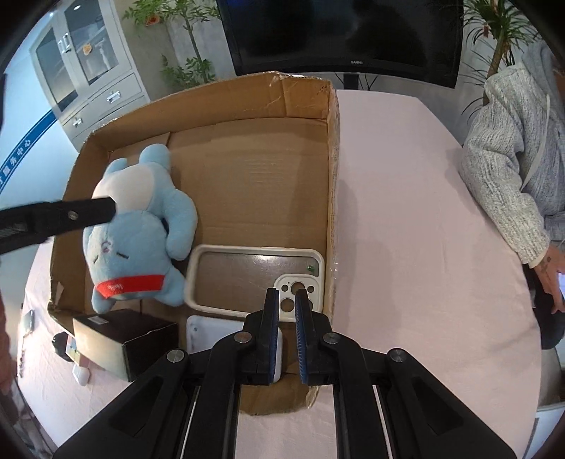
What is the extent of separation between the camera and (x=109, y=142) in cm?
28.7

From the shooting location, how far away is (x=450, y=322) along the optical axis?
0.683 feet

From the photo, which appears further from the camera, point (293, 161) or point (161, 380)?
point (293, 161)

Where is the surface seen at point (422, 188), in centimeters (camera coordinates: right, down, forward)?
(24.9, -9.1, 32.9)

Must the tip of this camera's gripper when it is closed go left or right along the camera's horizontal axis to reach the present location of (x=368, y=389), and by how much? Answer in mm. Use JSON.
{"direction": "right", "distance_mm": 24}

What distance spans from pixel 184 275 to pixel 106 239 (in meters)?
0.103

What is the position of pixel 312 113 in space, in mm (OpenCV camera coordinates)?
(39, -167, 256)

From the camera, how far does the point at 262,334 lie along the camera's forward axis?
83 millimetres

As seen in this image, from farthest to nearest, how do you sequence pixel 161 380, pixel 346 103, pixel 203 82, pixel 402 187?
pixel 203 82 > pixel 346 103 > pixel 402 187 > pixel 161 380

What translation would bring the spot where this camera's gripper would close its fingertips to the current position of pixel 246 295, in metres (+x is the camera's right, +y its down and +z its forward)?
(-0.041, 0.024, 0.100)

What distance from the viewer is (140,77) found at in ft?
2.011

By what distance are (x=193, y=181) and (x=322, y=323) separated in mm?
259

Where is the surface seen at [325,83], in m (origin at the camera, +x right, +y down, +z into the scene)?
(0.049, -0.180, 0.204)

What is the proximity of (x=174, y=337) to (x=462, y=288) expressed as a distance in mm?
388

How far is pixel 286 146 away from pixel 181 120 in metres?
0.170

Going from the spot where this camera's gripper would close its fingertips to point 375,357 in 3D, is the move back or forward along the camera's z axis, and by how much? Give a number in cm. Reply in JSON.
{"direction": "back", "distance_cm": 6.1}

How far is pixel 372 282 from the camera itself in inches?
10.07

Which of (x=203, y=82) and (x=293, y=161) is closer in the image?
(x=293, y=161)

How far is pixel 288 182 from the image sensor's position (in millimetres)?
255

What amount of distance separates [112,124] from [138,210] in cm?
21.3

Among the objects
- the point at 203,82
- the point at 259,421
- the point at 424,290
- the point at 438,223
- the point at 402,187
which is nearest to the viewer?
the point at 259,421

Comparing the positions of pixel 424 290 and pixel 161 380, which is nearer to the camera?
pixel 161 380

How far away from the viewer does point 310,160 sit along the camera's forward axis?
258mm

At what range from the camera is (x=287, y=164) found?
0.855 feet

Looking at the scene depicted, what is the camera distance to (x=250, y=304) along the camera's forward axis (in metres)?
0.227

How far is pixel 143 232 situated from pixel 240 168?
143mm

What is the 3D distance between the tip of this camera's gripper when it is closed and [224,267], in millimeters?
130
